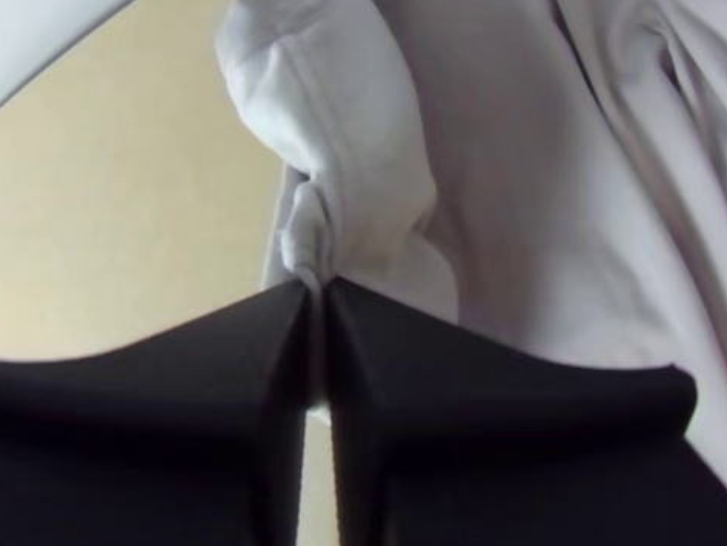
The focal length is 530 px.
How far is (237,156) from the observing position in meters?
0.322

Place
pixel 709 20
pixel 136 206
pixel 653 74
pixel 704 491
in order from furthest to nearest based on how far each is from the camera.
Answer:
1. pixel 136 206
2. pixel 653 74
3. pixel 709 20
4. pixel 704 491

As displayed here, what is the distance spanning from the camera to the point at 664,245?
0.674 ft

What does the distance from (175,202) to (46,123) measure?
19.6cm

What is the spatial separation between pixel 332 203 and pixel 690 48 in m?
0.173

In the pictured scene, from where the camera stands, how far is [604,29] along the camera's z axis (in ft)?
0.667

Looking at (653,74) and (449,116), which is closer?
(653,74)

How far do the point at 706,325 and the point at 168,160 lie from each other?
0.344 m

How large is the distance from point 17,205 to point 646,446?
1.841 feet

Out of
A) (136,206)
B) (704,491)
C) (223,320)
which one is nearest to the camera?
(704,491)

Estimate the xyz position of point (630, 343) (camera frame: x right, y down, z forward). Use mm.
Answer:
(126, 39, 229)

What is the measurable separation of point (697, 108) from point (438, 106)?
0.427ft

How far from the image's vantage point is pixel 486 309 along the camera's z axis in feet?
0.848

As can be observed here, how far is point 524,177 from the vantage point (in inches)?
9.39

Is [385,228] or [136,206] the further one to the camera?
[136,206]

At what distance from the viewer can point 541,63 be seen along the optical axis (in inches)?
8.89

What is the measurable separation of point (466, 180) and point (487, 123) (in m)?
0.030

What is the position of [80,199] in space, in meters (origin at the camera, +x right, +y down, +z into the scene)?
(-0.239, -0.054, 0.401)

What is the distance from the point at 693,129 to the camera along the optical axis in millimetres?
189

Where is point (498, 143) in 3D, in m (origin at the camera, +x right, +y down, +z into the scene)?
(0.066, -0.060, 0.243)

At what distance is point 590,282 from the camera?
230mm

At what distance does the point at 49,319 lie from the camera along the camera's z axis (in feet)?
1.456

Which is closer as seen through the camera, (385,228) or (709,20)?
(385,228)
